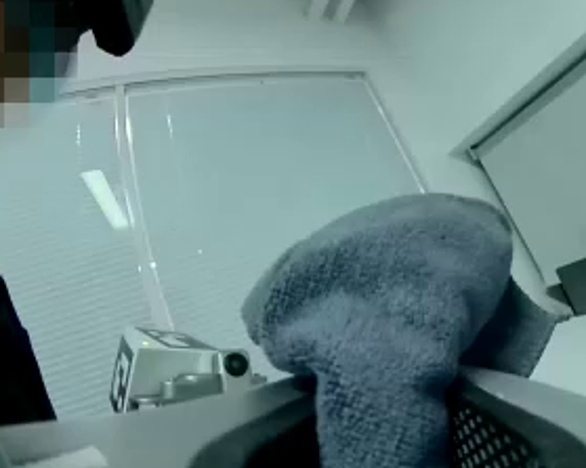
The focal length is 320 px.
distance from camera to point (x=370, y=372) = 81 millimetres
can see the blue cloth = true
